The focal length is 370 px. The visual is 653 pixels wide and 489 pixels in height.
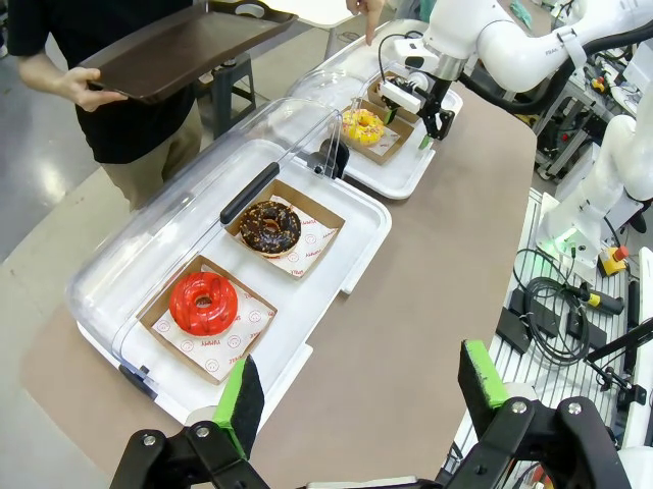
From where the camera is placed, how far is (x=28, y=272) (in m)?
1.29

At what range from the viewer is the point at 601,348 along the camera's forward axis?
60.6 centimetres

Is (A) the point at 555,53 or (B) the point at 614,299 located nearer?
(A) the point at 555,53

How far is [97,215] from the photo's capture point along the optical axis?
1.50 metres

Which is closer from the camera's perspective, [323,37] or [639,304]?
[639,304]

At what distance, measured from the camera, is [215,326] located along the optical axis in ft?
1.50

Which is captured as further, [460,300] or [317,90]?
[460,300]

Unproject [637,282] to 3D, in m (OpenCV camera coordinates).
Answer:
(0.979, 0.104, 0.861)

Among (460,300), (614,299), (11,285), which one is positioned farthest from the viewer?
(11,285)

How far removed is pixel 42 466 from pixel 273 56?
277.0 centimetres

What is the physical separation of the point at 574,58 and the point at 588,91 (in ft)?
6.31

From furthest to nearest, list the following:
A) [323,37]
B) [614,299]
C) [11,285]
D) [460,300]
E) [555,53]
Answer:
[323,37]
[11,285]
[614,299]
[460,300]
[555,53]

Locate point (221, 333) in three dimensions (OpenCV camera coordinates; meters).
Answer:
(-0.140, 0.114, 0.480)

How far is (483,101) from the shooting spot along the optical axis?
3.053 feet

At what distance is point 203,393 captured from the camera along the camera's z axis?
16.97 inches

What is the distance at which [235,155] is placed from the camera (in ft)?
1.37

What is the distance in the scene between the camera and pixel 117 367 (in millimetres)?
413

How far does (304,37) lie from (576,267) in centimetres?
264.9

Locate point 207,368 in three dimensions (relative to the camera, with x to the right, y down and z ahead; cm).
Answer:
(-15.4, 15.6, 45.4)

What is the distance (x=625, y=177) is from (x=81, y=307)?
3.268 feet

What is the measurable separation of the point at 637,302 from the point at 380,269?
0.89m

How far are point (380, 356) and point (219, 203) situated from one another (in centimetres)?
30.8

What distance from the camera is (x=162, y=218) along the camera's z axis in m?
0.36
